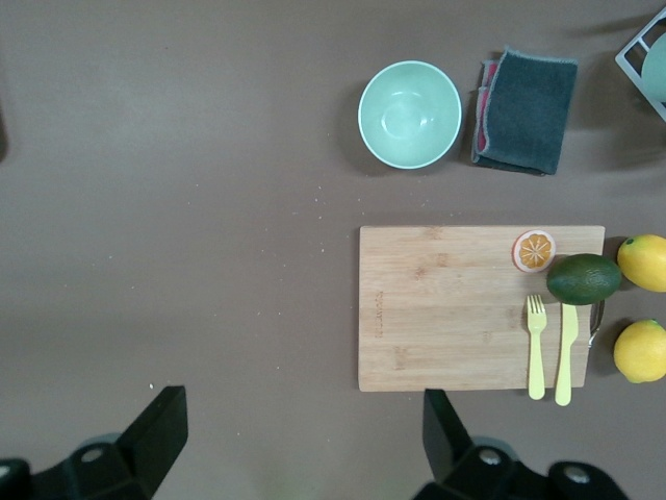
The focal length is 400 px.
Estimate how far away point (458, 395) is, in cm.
58.9
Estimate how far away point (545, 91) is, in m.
0.491
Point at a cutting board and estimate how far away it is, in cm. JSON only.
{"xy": [479, 306], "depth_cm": 55.0}
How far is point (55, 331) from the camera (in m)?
0.565
